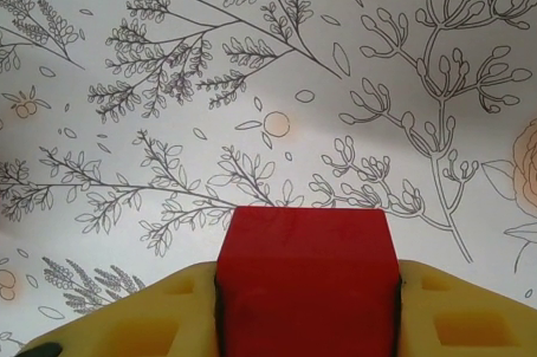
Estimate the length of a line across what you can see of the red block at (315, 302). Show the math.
Actual size ≈ 3.0 cm
Edges: (221, 302), (396, 302)
Apparent size = 396 - 221 = 175 px
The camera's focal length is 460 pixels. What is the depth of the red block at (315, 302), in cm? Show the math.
Distance from the camera = focal length * actual size / apparent size = 460 * 3.0 / 175 = 7.9 cm
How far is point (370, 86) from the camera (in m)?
0.152
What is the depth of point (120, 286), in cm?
17.8
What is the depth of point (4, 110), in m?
0.173
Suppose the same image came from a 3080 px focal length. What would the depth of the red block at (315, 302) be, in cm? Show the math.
Distance from the camera = focal length * actual size / apparent size = 3080 * 3.0 / 175 = 52.8 cm
